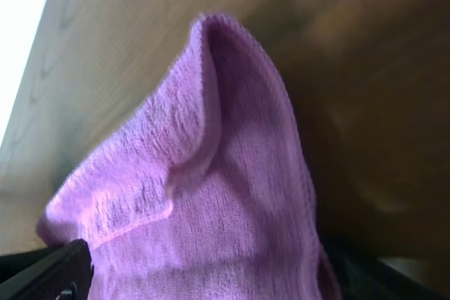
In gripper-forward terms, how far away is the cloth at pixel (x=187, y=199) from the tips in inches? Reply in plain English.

The forward distance from the fingertips along the gripper's axis to the cloth at pixel (x=187, y=199) is 1.7 in.

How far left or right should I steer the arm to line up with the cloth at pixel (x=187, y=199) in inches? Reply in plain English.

The left/right gap between the gripper fingers and the cloth at pixel (x=187, y=199) measures 0.3 in to the left.

